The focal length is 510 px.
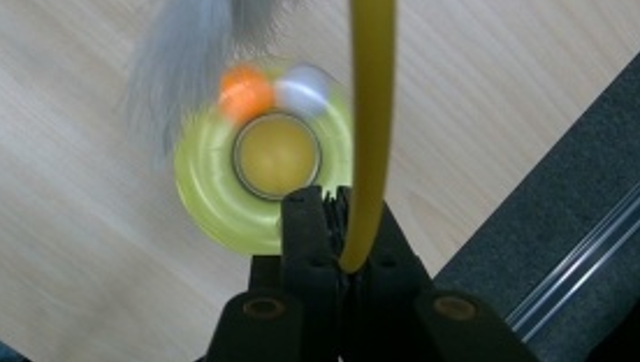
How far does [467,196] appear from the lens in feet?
1.190

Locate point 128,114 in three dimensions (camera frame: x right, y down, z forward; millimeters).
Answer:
(-118, -41, 305)

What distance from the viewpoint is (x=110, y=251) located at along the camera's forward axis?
319 millimetres

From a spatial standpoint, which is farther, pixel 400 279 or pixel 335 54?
pixel 335 54

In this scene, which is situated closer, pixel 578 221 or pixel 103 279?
pixel 103 279

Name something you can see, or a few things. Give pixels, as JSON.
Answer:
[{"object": "yellow wand", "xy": [372, 59]}, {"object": "round yellow dish", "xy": [216, 198]}]

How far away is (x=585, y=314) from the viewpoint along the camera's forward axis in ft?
3.885

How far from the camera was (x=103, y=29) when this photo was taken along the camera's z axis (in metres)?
0.294

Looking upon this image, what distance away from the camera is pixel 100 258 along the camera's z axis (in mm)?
318

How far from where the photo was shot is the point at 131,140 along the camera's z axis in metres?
0.309

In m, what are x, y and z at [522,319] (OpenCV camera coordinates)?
(0.457, 0.313, 1.162)

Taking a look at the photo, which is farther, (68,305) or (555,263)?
(555,263)

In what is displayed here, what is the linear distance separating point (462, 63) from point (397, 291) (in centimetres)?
29.3

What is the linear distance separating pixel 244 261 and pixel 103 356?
0.117 metres

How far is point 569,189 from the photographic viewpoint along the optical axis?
111.3 cm

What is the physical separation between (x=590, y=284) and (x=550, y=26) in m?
0.993

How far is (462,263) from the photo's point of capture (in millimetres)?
1109

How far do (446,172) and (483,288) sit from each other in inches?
33.74
